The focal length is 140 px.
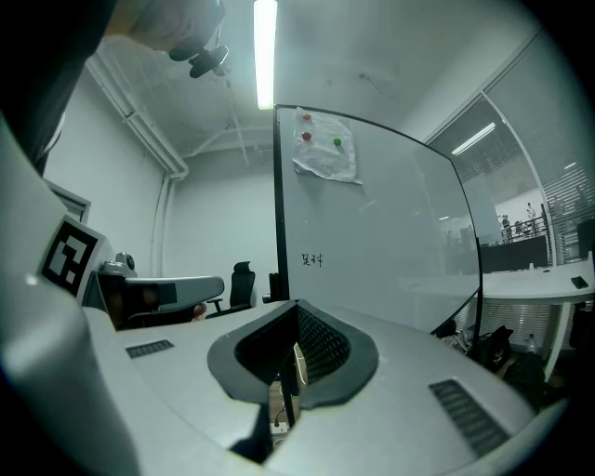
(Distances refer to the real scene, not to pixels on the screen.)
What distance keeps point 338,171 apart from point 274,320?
39.6 centimetres

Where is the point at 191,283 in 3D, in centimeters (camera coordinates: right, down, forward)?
(-10.5, 4.7, 11.4)

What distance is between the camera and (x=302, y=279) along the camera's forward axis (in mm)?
298

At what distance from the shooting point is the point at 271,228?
2.137m

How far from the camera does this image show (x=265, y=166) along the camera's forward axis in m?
2.334

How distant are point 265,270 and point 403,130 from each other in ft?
9.461

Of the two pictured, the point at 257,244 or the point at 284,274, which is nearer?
the point at 284,274

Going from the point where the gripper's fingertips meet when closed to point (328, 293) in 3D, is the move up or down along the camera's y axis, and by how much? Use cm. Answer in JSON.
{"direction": "down", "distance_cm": 8.0}

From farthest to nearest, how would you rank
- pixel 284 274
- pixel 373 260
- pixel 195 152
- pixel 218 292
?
1. pixel 195 152
2. pixel 373 260
3. pixel 284 274
4. pixel 218 292

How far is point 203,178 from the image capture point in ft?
6.894

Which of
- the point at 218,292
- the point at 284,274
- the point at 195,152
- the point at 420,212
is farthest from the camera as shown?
the point at 195,152

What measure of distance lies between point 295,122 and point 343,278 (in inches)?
19.21

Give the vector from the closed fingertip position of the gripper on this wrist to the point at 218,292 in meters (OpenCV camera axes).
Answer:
(-0.081, 0.010, 0.029)

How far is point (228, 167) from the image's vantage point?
2220 millimetres

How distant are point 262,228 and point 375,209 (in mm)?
1909

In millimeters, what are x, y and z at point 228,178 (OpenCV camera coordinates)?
(-1209, -984, 2185)

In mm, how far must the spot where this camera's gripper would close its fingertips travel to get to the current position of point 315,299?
213

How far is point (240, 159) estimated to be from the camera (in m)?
2.289

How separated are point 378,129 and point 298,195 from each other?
512 mm

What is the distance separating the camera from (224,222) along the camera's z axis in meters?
2.037

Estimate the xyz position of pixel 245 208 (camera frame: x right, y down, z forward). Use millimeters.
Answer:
(-831, -418, 2136)

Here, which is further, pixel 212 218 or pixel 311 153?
pixel 212 218

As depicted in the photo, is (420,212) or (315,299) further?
(420,212)

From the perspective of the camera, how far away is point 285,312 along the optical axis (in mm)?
88

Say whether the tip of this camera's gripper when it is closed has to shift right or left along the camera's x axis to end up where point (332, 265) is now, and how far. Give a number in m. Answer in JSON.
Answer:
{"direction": "right", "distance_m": 0.086}

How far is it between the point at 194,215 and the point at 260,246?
122.6 cm

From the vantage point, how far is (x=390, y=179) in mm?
411
